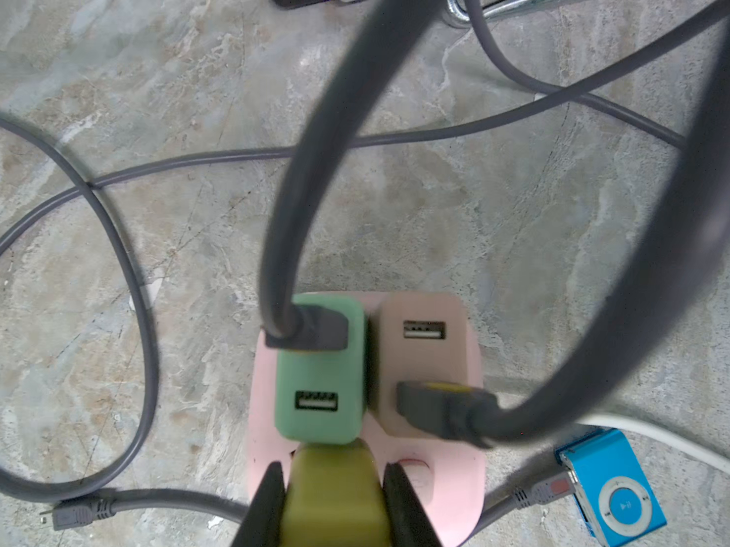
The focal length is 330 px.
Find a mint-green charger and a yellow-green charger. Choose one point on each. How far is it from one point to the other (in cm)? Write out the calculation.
Mint-green charger: at (336, 380), depth ≈ 9.1 cm
Yellow-green charger: at (333, 520), depth ≈ 6.9 cm
Offset across the image ≈ 2.2 cm
Depth offset = 9.1 - 6.9 = 2.2 cm
Distance = √(offset across the image² + depth offset²) = √(2.2² + 2.2²) = 3.1 cm
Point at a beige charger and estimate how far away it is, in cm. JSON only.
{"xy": [418, 360], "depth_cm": 9.8}
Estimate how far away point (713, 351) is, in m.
0.17
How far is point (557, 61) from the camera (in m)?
0.20
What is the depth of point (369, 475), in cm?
8.3
